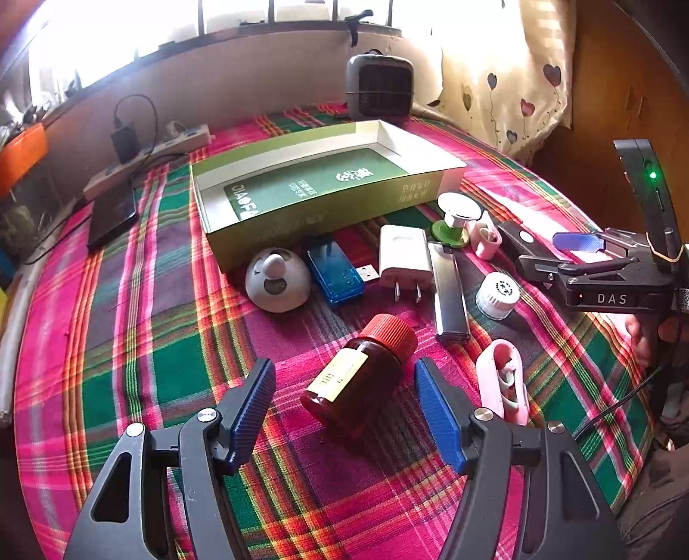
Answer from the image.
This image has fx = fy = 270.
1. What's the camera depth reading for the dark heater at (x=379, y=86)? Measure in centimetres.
33.3
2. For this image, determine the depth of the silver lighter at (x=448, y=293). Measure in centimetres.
15.4
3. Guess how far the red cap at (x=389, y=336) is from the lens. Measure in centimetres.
11.8
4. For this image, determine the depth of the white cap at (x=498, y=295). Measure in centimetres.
14.3
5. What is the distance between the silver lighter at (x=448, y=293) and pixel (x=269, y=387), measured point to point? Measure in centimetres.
11.4
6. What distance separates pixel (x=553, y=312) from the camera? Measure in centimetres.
15.6
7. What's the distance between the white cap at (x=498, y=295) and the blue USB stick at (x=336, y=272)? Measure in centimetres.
10.0
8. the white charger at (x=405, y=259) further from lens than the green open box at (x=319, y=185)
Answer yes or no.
No
